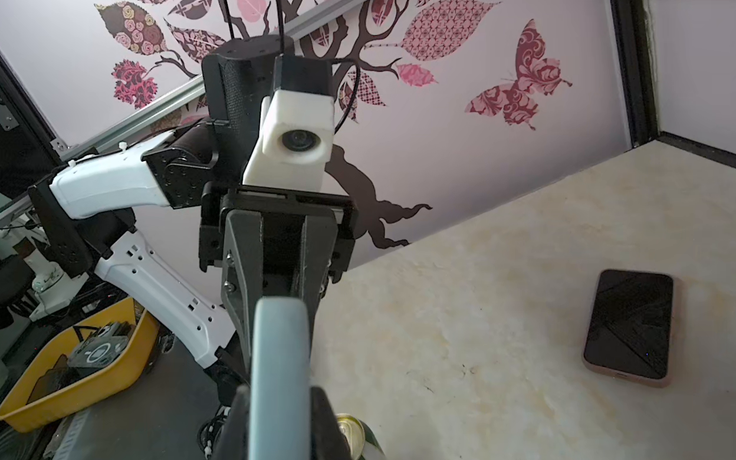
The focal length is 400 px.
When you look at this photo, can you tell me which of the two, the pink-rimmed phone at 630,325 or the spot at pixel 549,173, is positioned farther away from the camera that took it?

That's the spot at pixel 549,173.

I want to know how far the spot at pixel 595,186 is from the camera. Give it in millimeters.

Estimated at 774 mm.

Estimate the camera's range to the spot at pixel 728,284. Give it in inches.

It's 22.1 in away.

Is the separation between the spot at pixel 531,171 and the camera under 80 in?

Yes.

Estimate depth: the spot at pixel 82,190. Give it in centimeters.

Estimated at 38.6 cm.

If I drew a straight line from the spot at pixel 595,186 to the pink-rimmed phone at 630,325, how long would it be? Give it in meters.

Best guess: 0.299 m.

